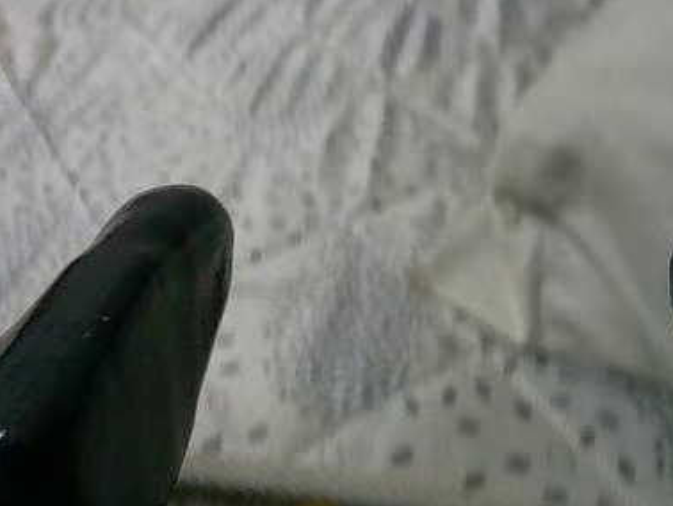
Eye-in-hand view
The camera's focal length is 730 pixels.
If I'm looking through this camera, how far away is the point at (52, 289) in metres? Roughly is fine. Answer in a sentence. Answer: In camera coordinates, the point at (52, 289) has a depth of 0.08 m.
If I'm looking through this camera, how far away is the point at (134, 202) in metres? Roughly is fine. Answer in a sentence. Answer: In camera coordinates, the point at (134, 202) has a depth of 0.10 m.
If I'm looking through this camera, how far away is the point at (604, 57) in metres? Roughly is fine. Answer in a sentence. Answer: In camera coordinates, the point at (604, 57) has a depth of 0.27 m.
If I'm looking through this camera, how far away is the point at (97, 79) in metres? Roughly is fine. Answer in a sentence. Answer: In camera coordinates, the point at (97, 79) has a depth of 0.49 m.
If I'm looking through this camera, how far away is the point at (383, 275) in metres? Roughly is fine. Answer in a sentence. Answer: In camera coordinates, the point at (383, 275) has a depth of 0.34 m.
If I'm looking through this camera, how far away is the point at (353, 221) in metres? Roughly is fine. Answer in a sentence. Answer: In camera coordinates, the point at (353, 221) has a depth of 0.37 m.
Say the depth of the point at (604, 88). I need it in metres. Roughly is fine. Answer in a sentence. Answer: From where the picture was taken, the point at (604, 88) is about 0.26 m away.
